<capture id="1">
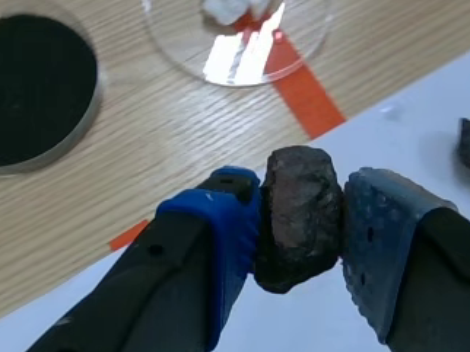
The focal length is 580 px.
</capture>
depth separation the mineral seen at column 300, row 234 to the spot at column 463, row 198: 13.0 cm
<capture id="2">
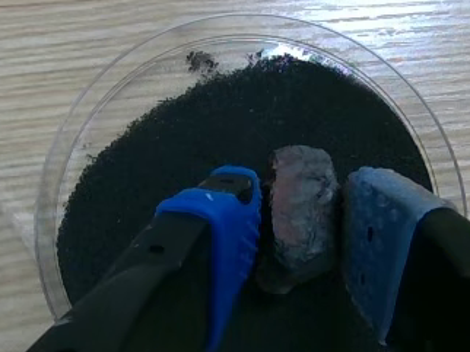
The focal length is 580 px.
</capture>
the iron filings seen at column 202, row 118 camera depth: 13.3 cm
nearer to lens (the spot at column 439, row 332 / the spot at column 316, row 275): The spot at column 439, row 332
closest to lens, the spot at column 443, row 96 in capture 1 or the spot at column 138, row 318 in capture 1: The spot at column 138, row 318 in capture 1
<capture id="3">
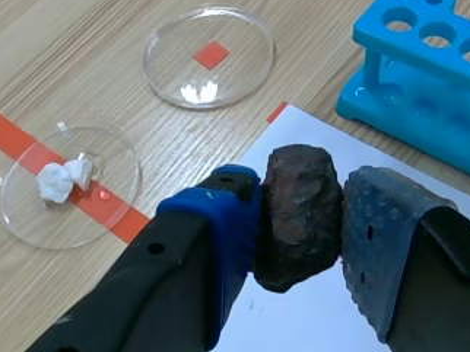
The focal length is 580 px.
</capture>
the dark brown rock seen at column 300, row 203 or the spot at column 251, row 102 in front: The dark brown rock seen at column 300, row 203
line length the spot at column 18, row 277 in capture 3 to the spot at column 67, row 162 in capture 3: 8.1 cm
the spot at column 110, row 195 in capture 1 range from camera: 25.6 cm
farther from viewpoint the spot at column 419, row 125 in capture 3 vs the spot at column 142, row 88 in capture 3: The spot at column 142, row 88 in capture 3
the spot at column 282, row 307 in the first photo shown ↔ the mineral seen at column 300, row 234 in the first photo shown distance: 12.0 cm
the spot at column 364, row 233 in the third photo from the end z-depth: 12.2 cm
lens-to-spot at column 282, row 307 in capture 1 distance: 24.1 cm
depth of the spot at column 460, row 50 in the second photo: 14.2 cm
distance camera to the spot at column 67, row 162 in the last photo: 37.3 cm
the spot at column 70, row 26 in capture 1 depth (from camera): 27.8 cm
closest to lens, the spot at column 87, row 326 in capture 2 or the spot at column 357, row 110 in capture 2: The spot at column 87, row 326 in capture 2
